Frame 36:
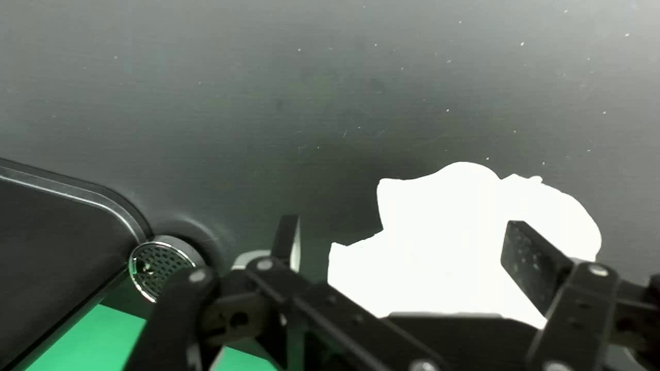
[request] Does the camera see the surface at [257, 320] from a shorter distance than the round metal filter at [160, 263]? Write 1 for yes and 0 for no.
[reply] 1
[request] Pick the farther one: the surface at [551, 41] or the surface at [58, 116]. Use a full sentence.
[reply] Of the two, the surface at [551, 41] and the surface at [58, 116], the farther is the surface at [58, 116].
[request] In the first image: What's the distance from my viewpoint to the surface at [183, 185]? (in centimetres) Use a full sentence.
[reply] In camera coordinates, the surface at [183, 185] has a depth of 41.1 cm.
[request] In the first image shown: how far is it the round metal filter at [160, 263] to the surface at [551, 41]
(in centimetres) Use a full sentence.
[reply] The round metal filter at [160, 263] and the surface at [551, 41] are 42.6 cm apart.
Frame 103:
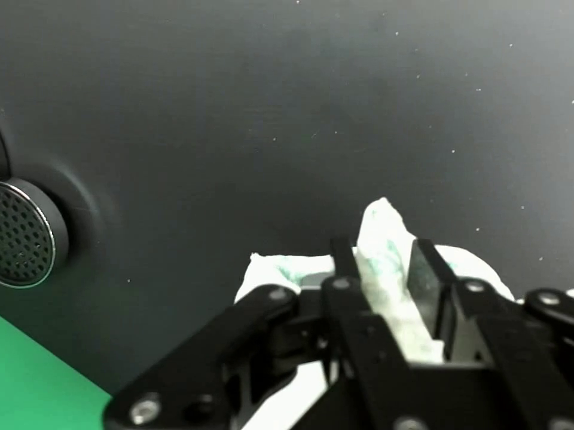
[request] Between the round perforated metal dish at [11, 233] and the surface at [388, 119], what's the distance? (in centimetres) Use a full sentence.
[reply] The round perforated metal dish at [11, 233] and the surface at [388, 119] sit about 30.2 cm from each other.
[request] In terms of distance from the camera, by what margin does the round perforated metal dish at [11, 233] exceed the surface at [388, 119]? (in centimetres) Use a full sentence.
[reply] From the viewpoint, the round perforated metal dish at [11, 233] is farther than the surface at [388, 119] by approximately 6.5 cm.
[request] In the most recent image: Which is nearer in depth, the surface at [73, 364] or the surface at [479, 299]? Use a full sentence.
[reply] Between the surface at [73, 364] and the surface at [479, 299], the one more in the foreground is the surface at [479, 299].
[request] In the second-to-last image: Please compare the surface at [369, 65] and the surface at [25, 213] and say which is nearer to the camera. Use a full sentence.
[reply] Comparing how far the surface at [369, 65] and the surface at [25, 213] are from the camera, the nearer is the surface at [369, 65].
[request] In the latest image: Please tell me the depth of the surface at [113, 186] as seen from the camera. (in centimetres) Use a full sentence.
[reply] The image puts the surface at [113, 186] at a depth of 35.8 cm.
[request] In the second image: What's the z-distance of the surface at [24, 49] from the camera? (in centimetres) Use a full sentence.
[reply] The distance between the lens and the surface at [24, 49] is 34.0 cm.
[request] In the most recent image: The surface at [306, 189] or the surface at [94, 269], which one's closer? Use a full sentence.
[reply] From the camera's viewpoint, the closer of the surface at [94, 269] and the surface at [306, 189] is the surface at [306, 189].
